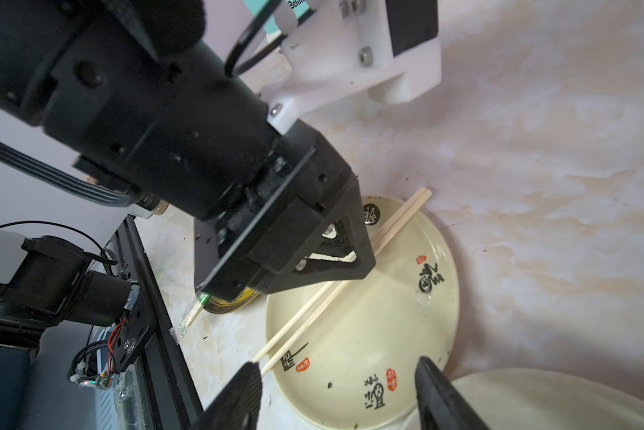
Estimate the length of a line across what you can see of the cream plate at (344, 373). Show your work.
Real size ≈ 12.3 cm
Opposite edges: (311, 421), (455, 266)
Size in pixels = sqrt((455 - 311)^2 + (421 - 266)^2) = 212 px
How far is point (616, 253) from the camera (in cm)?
13.3
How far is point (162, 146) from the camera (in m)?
0.088
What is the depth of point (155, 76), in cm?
8.1
